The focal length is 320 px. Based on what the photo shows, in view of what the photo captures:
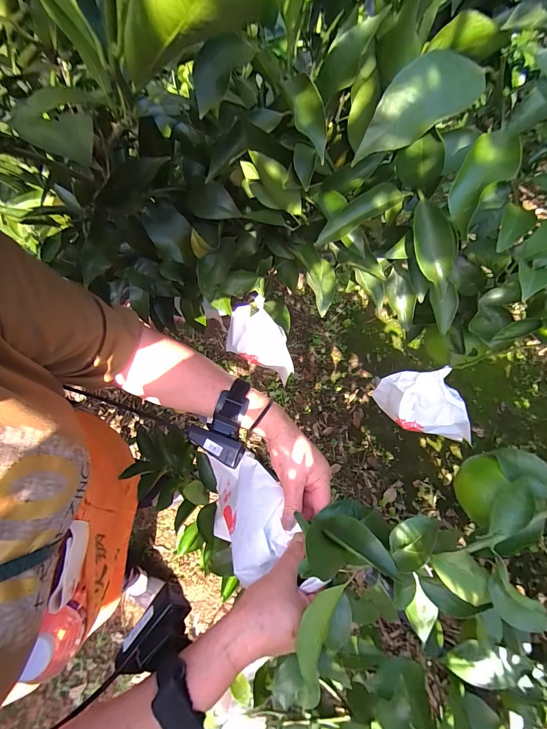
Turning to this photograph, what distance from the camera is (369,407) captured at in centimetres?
124.7

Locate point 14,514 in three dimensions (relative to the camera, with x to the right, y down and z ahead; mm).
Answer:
(-195, 113, 242)

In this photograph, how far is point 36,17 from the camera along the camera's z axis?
198mm

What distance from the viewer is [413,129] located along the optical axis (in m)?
0.215

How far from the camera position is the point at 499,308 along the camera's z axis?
31.5 cm

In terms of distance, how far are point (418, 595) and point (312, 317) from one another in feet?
3.710

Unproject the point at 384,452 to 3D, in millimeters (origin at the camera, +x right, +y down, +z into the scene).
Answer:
(400, 318, 1164)

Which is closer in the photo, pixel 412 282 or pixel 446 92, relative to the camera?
pixel 446 92

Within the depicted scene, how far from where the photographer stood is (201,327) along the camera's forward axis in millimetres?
502

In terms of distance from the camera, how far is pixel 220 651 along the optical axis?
27.0cm

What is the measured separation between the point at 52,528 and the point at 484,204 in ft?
1.585

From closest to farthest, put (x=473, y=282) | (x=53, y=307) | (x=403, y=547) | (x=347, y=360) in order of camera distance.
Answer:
(x=53, y=307) → (x=403, y=547) → (x=473, y=282) → (x=347, y=360)

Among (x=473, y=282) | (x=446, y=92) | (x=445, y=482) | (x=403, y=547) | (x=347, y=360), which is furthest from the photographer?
(x=347, y=360)

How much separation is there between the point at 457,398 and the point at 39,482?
0.442 m

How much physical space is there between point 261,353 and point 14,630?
14.85 inches

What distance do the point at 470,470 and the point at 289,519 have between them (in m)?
0.194

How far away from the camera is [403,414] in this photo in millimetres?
429

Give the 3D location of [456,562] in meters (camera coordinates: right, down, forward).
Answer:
(0.149, 0.162, 0.262)

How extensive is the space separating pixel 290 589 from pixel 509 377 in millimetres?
1353

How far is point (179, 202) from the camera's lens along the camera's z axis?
1.208 ft

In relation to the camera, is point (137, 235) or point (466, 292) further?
point (137, 235)

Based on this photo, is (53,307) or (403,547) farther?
(403,547)

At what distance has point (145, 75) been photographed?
0.514ft
